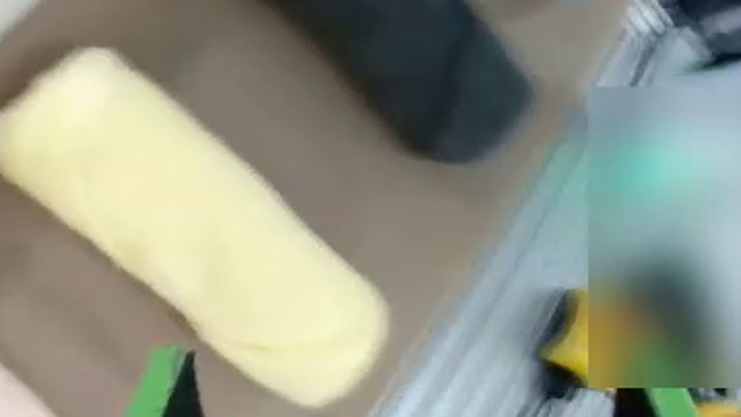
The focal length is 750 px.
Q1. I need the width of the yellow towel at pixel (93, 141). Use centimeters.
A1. It measures about 7.4 cm.

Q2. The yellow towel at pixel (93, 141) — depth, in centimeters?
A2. The yellow towel at pixel (93, 141) sits about 31.9 cm away.

